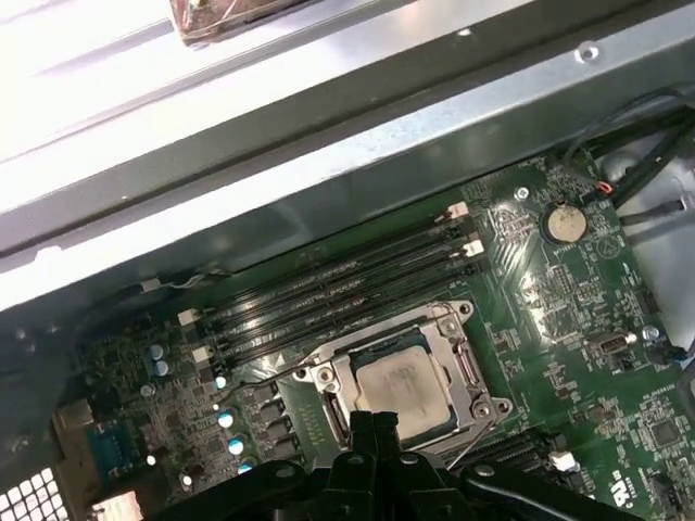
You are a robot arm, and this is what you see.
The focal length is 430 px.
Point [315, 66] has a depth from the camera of 10.3 inches.
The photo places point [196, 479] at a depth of 9.1 inches.
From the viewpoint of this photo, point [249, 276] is 9.2 inches away.
